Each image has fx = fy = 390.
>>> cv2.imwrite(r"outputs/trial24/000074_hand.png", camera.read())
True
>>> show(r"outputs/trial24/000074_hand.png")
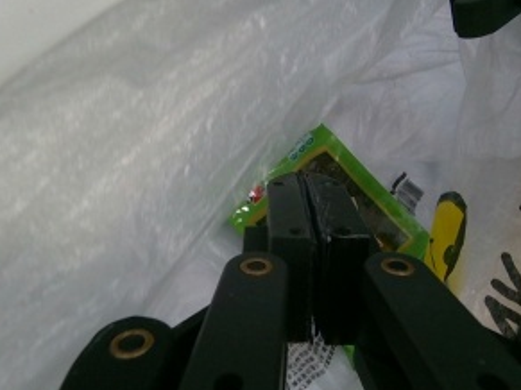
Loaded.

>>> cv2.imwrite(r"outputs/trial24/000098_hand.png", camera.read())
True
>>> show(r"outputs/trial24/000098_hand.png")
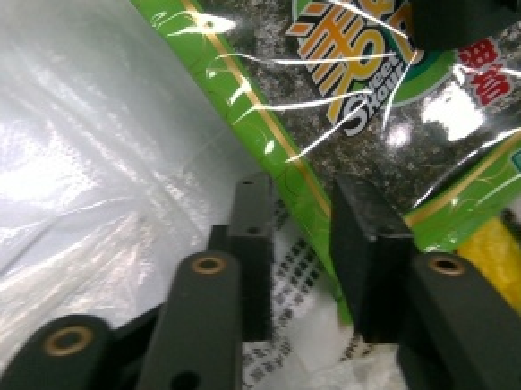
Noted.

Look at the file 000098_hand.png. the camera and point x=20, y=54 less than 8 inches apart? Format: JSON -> {"result": true}
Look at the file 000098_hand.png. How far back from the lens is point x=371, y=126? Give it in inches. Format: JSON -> {"result_in": 4.7}
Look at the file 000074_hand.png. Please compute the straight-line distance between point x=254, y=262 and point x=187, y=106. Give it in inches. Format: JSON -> {"result_in": 8.9}
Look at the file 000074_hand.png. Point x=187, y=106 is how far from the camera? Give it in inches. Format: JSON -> {"result_in": 11.1}
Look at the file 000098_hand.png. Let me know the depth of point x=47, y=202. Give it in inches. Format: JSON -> {"result_in": 3.9}
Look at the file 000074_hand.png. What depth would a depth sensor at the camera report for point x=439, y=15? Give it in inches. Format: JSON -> {"result_in": 15.7}
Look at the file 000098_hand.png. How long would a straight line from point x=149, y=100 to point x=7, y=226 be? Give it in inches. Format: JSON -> {"result_in": 2.1}
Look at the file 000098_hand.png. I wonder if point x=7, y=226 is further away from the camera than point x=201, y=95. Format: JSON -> {"result": false}
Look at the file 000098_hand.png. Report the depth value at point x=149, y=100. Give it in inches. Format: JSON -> {"result_in": 4.8}
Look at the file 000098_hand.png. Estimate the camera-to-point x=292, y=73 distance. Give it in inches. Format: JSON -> {"result_in": 4.4}
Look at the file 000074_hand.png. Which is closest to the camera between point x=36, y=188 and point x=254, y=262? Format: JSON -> {"result": "point x=254, y=262"}
